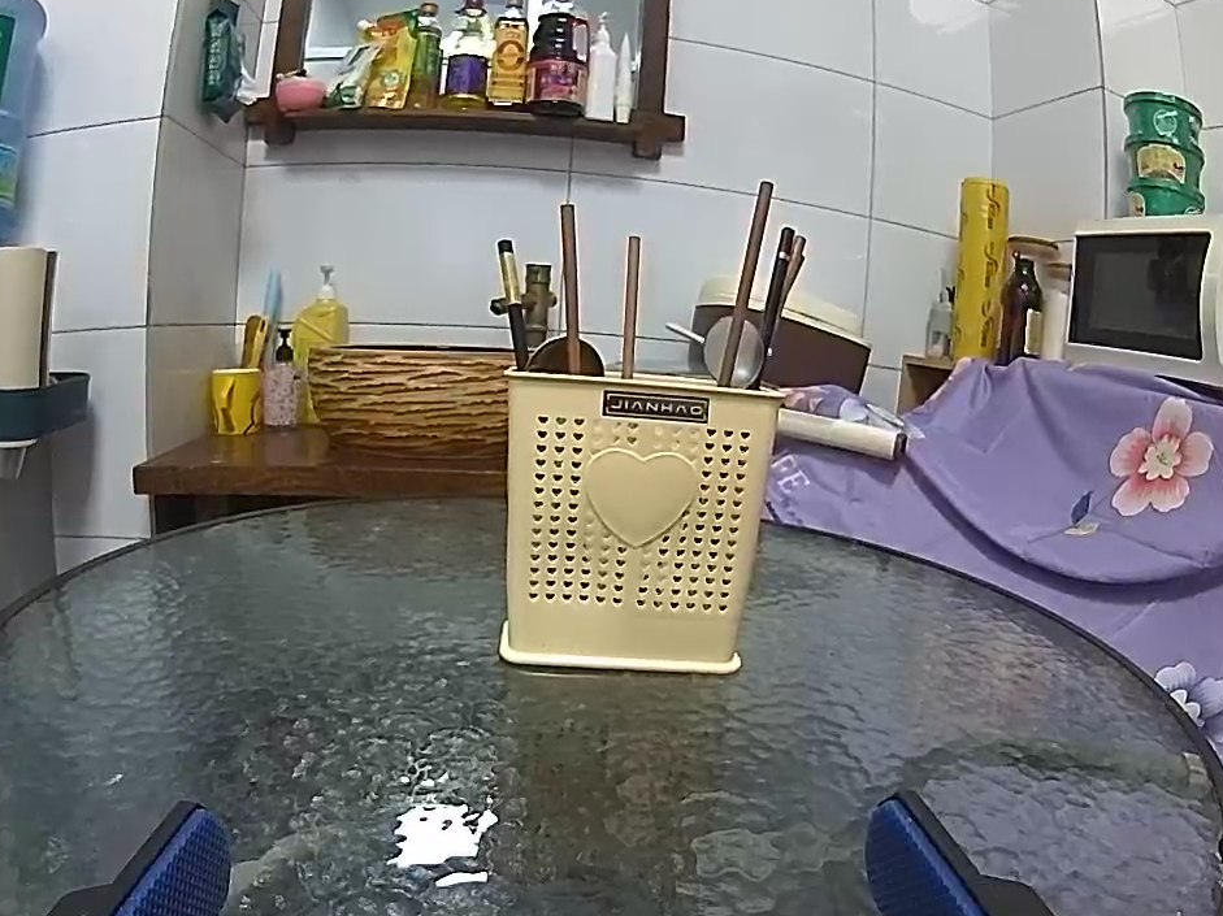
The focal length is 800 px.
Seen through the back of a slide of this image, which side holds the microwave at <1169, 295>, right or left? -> Left
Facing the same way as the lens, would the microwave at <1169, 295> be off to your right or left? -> Right
